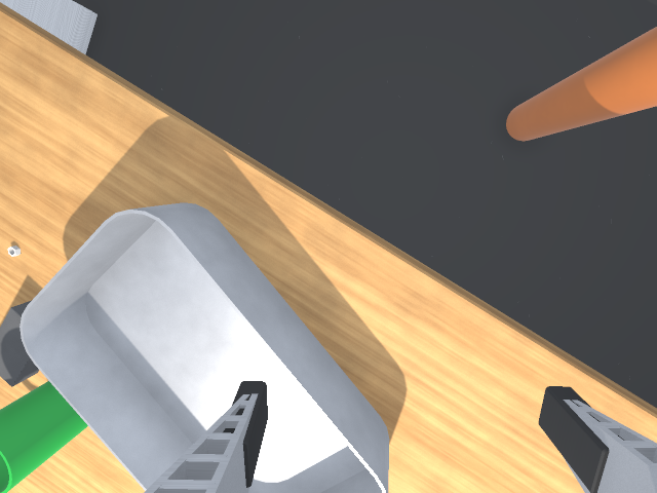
side offset from the gripper to the nut near (13, 251) = Left 367 millimetres.
sideways move to the mug near (34, 432) = Left 300 millimetres.
Hand cam up/down from the gripper's centerline for the mug near (34, 432) = Down.
Image vertical correction to aim the gripper at the point at (111, 235) = Up.
